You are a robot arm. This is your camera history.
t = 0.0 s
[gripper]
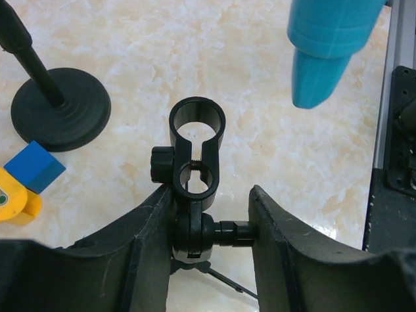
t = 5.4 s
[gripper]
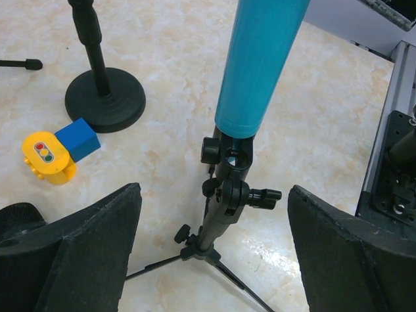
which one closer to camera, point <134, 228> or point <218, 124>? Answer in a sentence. In the depth comparison of point <134, 228> and point <218, 124>, the closer one is point <134, 228>.
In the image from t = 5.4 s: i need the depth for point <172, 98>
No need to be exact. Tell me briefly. The estimated depth of point <172, 98> from the camera is 434mm.
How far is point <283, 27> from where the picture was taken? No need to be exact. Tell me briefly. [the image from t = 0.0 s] The photo places point <283, 27> at a depth of 435mm.
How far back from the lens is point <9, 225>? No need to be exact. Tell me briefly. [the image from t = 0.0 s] The photo places point <9, 225> at a depth of 290mm.
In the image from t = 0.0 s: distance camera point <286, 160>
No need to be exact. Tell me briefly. The range from the camera to point <286, 160> is 348mm.
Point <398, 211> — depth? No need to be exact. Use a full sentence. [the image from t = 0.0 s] The distance from the camera to point <398, 211> comes out to 332mm.
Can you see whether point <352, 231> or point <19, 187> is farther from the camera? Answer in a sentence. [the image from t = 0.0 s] Between point <352, 231> and point <19, 187>, the object deeper in the scene is point <352, 231>.
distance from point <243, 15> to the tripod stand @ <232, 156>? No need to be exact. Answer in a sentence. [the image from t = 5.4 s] In the real scene, point <243, 15> and the tripod stand @ <232, 156> are separated by 82mm, point to point.
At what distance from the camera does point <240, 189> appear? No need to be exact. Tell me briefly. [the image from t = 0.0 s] The depth at point <240, 189> is 328mm.
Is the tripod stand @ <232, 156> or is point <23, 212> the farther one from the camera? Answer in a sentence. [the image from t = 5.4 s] Between the tripod stand @ <232, 156> and point <23, 212>, the object deeper in the scene is point <23, 212>.
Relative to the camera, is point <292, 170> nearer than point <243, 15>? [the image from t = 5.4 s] no
